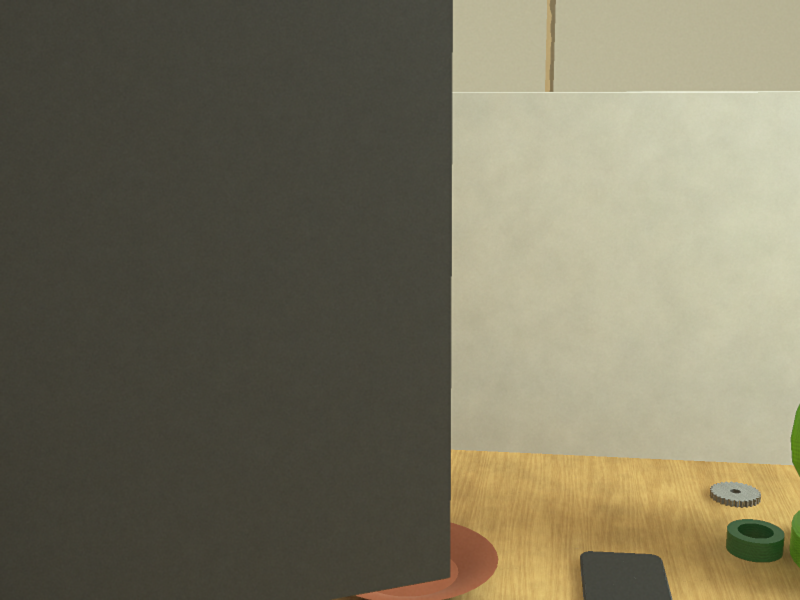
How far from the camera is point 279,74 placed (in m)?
0.53

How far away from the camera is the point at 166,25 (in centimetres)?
50.6

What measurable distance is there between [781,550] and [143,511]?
2.107 ft

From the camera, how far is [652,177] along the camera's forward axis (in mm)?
1404

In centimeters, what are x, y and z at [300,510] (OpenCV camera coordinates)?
(-5.5, 11.7, 58.5)

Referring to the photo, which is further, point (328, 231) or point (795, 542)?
point (795, 542)

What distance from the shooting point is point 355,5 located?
0.53m

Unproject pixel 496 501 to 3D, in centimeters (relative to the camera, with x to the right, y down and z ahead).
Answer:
(9.9, 20.8, 108.9)

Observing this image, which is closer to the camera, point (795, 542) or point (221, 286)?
point (221, 286)

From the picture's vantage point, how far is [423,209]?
57.1 centimetres

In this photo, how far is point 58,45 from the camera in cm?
49.2

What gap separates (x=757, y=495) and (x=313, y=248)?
70.6cm

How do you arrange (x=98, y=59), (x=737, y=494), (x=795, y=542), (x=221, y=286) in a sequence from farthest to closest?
1. (x=737, y=494)
2. (x=795, y=542)
3. (x=221, y=286)
4. (x=98, y=59)

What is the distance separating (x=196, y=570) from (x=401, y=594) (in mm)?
359

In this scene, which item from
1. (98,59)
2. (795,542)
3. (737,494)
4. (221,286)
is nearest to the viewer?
(98,59)

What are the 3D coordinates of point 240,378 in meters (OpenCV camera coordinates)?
(-0.084, 0.041, 0.557)

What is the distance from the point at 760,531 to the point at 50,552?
27.15 inches

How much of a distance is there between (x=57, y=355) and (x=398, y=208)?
0.624 ft

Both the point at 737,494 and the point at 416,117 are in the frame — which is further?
the point at 737,494

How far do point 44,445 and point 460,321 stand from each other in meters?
0.99

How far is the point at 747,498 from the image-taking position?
1.07 meters

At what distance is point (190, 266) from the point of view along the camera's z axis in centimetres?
53.5

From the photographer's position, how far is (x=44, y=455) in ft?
1.74
